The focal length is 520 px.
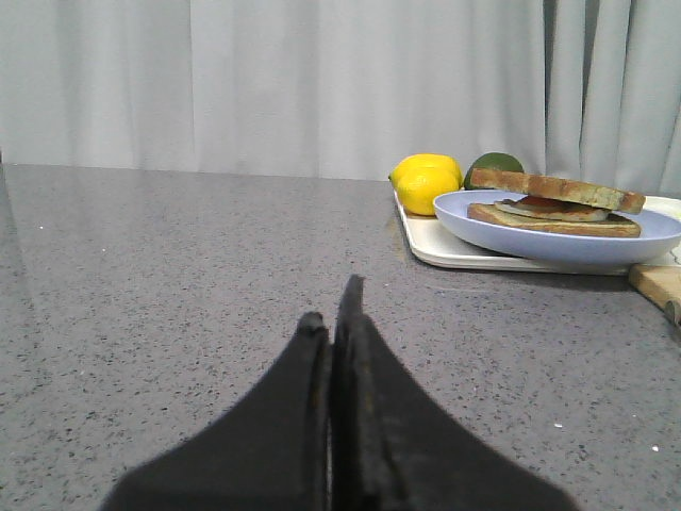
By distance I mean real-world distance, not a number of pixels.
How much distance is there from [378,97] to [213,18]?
0.821ft

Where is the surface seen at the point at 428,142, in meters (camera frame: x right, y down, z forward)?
(0.130, -0.134, 0.778)

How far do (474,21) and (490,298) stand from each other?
0.470m

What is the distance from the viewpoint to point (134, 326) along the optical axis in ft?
1.116

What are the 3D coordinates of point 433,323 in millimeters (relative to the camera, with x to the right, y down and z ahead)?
(64, 63, 360)

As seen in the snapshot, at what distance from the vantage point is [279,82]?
74.5 centimetres

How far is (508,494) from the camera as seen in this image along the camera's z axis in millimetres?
56

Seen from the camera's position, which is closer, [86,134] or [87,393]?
[87,393]

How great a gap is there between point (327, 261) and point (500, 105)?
438 mm

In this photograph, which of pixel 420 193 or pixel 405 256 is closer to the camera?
pixel 405 256

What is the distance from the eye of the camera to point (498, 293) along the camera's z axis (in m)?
0.413

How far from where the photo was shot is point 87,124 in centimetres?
76.7

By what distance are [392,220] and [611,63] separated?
0.419 m

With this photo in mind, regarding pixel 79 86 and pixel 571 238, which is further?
pixel 79 86

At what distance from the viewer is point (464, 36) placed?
0.727 meters

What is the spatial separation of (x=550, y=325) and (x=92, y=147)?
68.8 cm

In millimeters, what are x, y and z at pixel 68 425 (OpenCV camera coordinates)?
(-129, 91, 248)

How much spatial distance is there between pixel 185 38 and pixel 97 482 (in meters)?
0.639

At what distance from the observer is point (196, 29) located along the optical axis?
2.363 feet

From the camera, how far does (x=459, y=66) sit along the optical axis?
2.430 ft

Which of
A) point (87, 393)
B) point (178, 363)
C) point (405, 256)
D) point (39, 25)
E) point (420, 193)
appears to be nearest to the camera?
point (87, 393)

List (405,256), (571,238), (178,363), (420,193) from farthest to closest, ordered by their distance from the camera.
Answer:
(420,193), (405,256), (571,238), (178,363)

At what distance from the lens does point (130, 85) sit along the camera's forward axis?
747 mm
